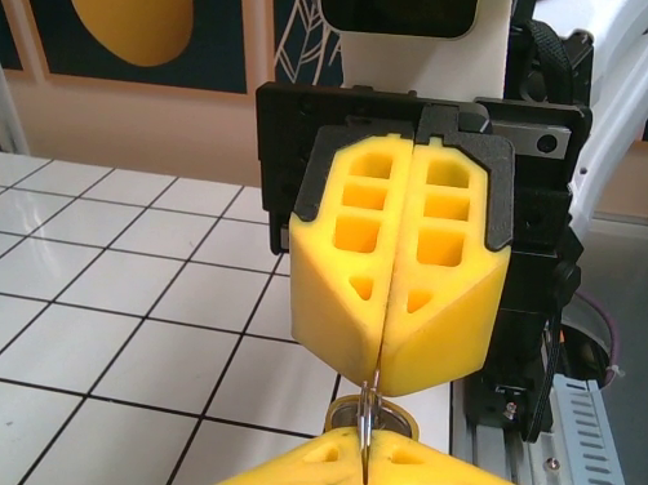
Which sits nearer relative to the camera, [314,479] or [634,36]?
[314,479]

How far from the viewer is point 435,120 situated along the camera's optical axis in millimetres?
141

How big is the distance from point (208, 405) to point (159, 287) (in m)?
0.174

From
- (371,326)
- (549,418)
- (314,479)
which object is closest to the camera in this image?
(314,479)

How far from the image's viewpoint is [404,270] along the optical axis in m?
0.108

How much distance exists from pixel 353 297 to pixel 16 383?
0.437 meters

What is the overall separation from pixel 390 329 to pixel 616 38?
289mm

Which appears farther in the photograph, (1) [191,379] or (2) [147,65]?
(2) [147,65]

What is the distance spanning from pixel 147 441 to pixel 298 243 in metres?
0.340

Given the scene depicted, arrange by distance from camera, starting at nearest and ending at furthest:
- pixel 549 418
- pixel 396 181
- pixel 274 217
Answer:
pixel 396 181 < pixel 274 217 < pixel 549 418

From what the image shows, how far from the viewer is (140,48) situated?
0.747 metres

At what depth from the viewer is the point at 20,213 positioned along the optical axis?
26.05 inches

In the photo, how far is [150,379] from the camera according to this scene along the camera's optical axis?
1.445 feet

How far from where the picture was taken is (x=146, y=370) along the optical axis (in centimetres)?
44.9

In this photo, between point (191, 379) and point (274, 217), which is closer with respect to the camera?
point (274, 217)

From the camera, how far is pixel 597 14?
0.288 m

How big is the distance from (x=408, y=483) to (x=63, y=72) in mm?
873

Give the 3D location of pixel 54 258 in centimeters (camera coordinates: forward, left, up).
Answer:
(58.4, 29.9, -1.9)

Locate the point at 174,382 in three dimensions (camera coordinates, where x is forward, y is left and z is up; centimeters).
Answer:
(43.8, 12.7, -12.0)

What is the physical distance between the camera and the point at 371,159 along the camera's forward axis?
0.133m

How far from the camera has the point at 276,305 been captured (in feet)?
1.729

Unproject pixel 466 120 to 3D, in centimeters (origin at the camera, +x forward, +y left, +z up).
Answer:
(14.1, -4.0, 3.4)

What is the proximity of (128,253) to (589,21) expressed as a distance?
50.4 centimetres
